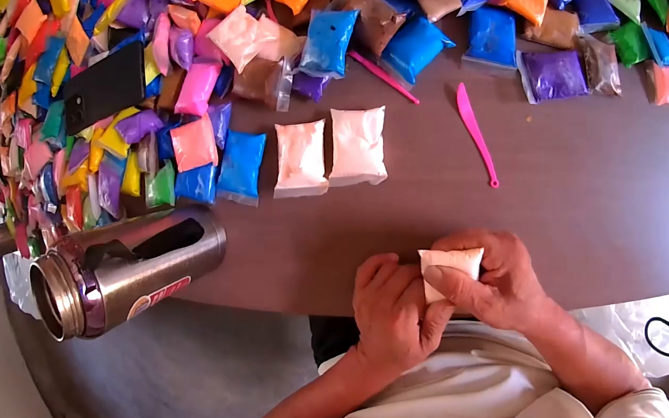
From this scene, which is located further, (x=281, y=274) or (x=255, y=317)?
(x=255, y=317)

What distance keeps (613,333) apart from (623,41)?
18.39 inches

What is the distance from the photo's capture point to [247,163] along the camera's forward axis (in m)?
0.323

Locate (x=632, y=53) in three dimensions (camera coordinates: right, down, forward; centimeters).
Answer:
(30.5, -17.4, 20.5)

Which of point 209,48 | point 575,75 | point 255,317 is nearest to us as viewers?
point 575,75

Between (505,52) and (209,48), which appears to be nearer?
(505,52)

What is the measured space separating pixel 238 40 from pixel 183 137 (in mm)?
113

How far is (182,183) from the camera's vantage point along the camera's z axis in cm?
33.8

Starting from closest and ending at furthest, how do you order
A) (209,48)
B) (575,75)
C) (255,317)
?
(575,75) → (209,48) → (255,317)

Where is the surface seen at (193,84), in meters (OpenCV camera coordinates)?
(-0.158, -0.132, 0.311)

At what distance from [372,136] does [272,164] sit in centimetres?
10.2

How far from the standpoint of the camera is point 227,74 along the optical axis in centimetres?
31.8

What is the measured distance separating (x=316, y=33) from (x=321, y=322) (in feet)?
1.153

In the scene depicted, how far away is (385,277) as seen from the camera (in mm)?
288

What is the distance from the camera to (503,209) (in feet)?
0.918

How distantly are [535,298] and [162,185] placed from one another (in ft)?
1.298

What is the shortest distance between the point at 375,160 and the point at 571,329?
0.246 metres

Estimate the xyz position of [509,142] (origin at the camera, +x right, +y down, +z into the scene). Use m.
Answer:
(0.162, -0.065, 0.269)

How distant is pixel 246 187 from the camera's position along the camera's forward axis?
0.327 metres

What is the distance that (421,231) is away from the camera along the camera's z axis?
300mm

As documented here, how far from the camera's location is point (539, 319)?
22.7 cm

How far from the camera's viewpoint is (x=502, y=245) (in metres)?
0.221
